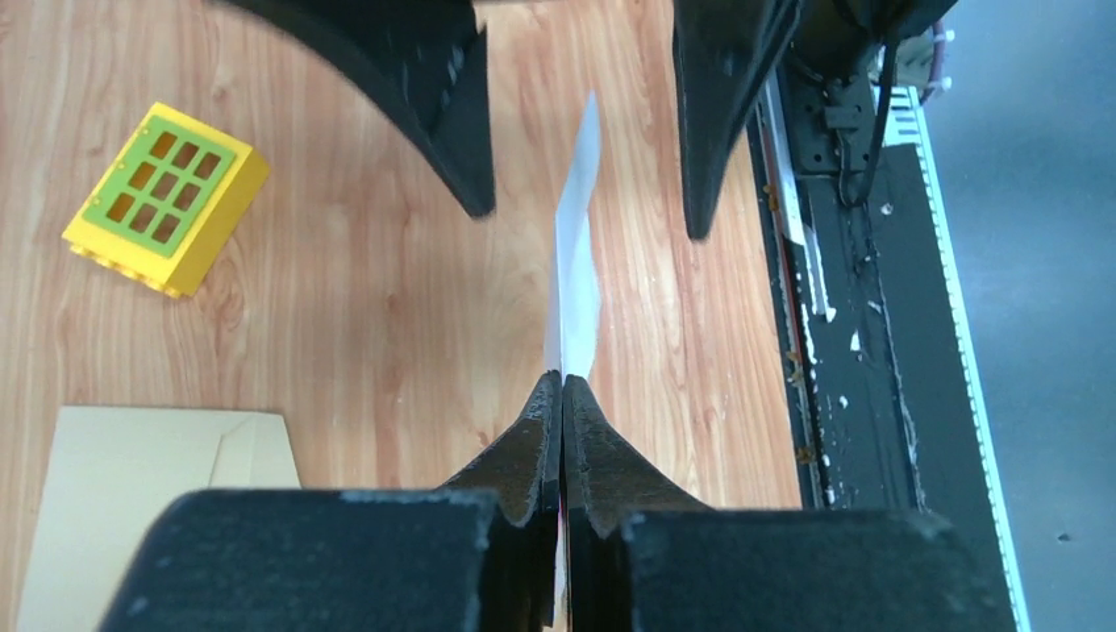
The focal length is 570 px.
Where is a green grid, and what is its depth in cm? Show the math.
Pixel: (117, 187)
Edges: (126, 237), (193, 133)
Size in pixels = √((193 - 126)² + (237 - 133)²) = 124 px
Physical size ≈ 7.2 cm
Depth = focal length × physical size / size in pixels = 570 × 7.2 / 124 = 33.1 cm
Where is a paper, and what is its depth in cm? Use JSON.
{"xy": [133, 454], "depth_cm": 33.0}
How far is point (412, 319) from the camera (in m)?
0.37
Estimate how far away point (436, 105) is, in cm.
19.1
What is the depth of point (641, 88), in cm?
42.0
